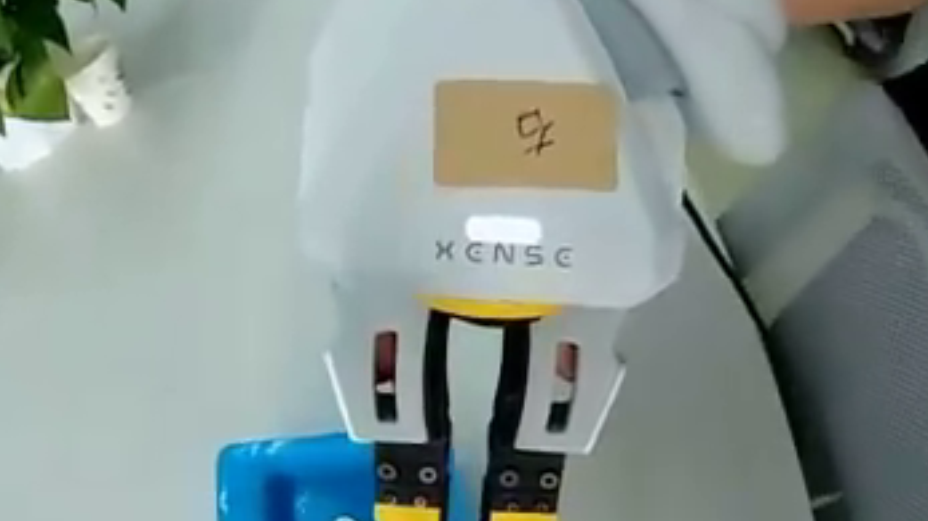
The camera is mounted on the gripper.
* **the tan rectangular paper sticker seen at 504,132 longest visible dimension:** 25 mm
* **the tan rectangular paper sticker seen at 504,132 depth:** 73 mm
